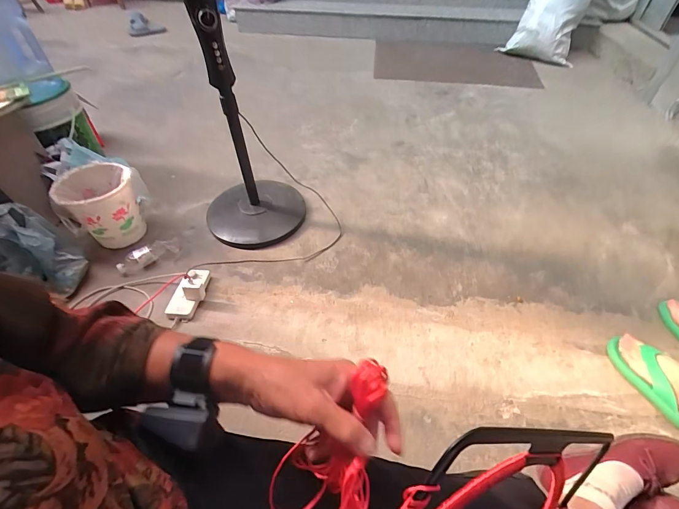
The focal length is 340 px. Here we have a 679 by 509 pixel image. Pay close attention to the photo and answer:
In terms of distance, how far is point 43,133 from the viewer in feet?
4.258

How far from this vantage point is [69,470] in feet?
0.636

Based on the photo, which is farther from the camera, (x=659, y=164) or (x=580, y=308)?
(x=659, y=164)

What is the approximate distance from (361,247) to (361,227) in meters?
0.122

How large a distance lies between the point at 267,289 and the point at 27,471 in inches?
37.05

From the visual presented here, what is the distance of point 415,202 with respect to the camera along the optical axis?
1.401m

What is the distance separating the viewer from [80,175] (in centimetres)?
122.9

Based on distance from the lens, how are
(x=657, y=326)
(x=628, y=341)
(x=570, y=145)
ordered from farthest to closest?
(x=570, y=145), (x=657, y=326), (x=628, y=341)

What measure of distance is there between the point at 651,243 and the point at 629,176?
1.248 ft

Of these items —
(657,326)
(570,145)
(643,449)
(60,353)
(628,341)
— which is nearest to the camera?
(60,353)

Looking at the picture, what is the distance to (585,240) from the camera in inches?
47.30

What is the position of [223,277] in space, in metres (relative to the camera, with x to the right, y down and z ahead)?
(-0.393, 0.078, 1.161)

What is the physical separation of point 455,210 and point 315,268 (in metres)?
0.659

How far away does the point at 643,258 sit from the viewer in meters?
1.172

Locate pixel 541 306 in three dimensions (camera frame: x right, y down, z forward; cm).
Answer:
(62.1, 15.9, 104.9)

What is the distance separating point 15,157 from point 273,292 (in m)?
0.967

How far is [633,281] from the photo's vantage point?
1.096m

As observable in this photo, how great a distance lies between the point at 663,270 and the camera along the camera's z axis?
114.0 cm

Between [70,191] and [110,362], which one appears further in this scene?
[70,191]

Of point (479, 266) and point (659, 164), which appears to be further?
point (659, 164)

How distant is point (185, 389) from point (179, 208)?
132.5 centimetres

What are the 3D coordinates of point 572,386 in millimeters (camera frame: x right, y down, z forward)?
(581, 330, 854)

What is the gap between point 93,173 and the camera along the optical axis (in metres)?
1.237
